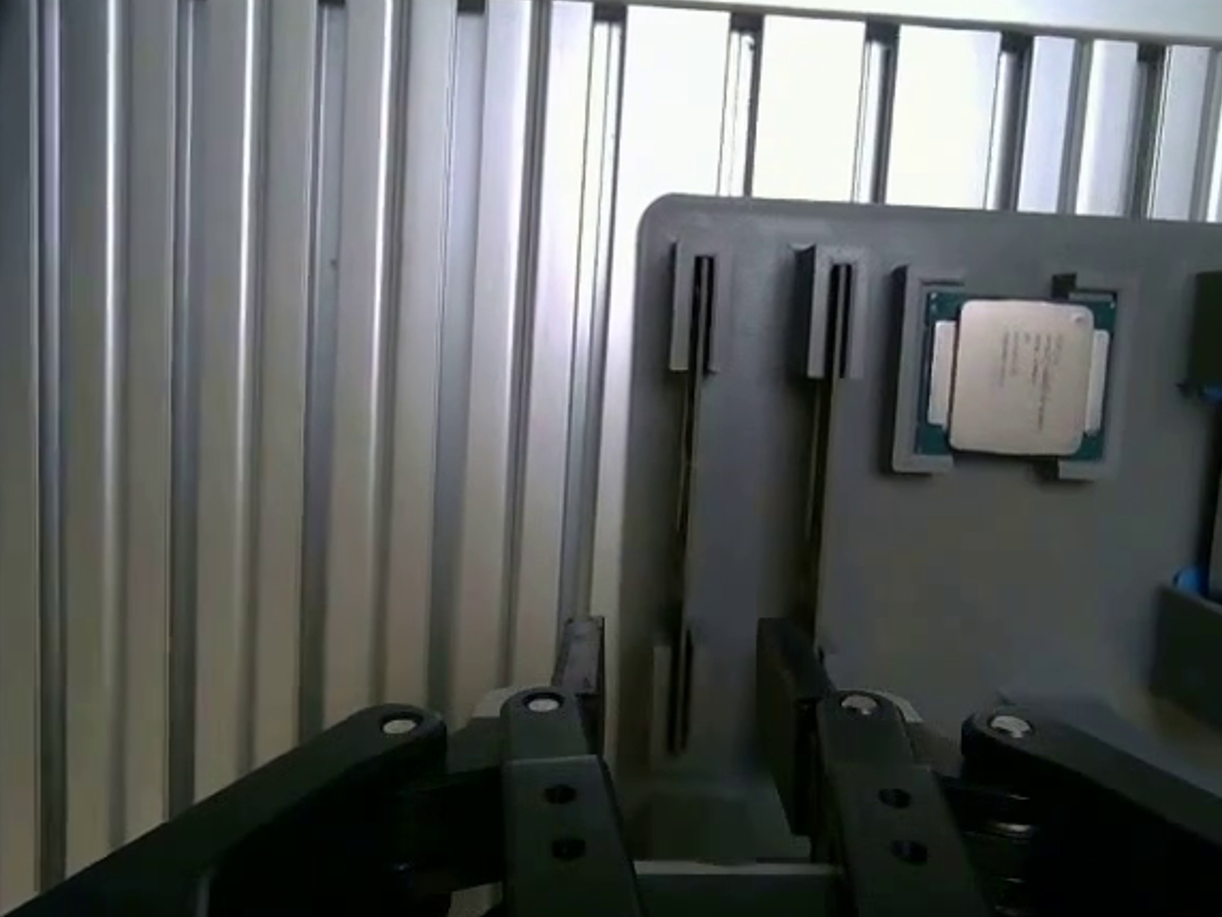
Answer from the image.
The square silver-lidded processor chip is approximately 3.8 centimetres in width.
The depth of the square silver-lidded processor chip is 23.0 centimetres.
